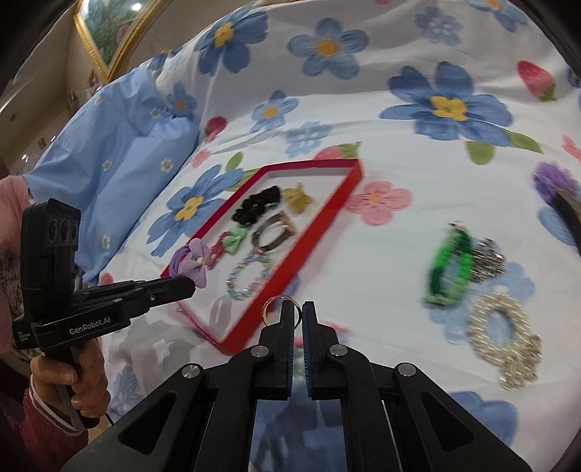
Q1. If the purple hair clip located at x=188, y=261 were knocked straight sideways toward the farther of the photo's left and right edges, which edge would it head for, right or left?
A1. Right.

Q2. Within the frame, could more equal-width items be lined up side by side to the right of the purple hair clip located at x=188, y=261 than to its left?
A2. Yes.

